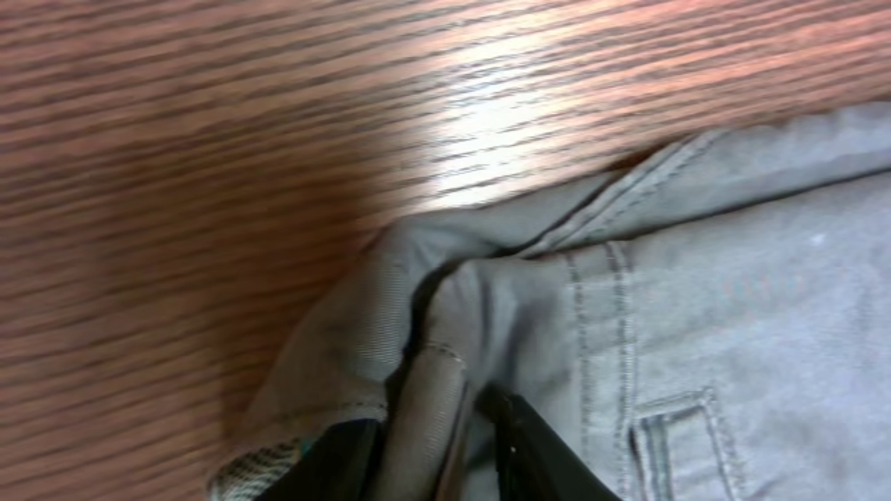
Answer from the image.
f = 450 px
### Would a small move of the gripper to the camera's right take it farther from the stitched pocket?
no

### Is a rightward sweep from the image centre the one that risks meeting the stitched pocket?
yes

